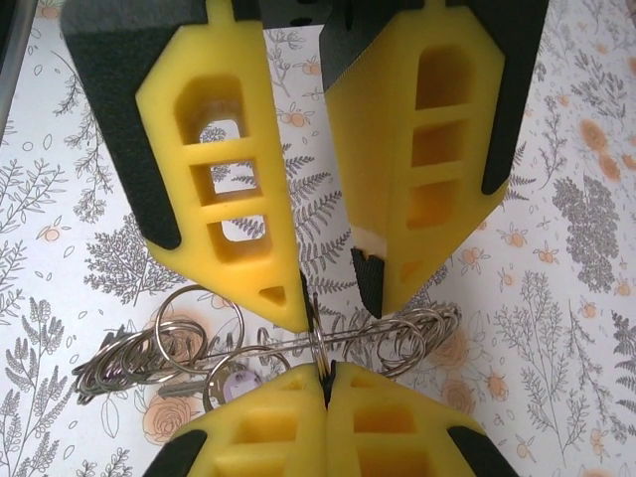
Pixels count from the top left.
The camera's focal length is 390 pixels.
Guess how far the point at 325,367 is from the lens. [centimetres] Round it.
9 cm
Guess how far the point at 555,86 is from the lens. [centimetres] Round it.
45 cm
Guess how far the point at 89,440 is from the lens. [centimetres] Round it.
21 cm
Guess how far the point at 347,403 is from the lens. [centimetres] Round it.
7 cm
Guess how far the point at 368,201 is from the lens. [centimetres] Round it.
8 cm
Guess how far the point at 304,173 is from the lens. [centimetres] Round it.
30 cm
